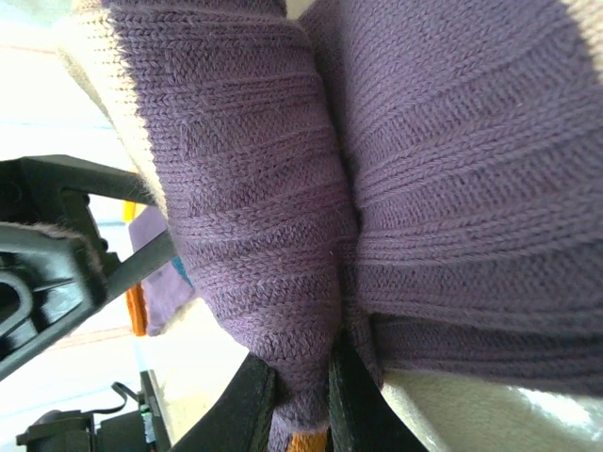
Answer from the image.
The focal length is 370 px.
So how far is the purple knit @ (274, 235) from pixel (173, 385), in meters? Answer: It comes to 0.358 m.
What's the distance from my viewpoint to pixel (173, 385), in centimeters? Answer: The camera is 37.0 cm from pixel (173, 385).
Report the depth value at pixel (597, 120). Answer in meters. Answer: Pixel (597, 120) sits about 0.051 m away.
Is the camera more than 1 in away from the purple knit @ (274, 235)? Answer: yes
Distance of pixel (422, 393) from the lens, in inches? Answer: Estimated at 3.3 in.
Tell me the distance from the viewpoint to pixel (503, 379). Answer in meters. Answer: Its depth is about 0.064 m.
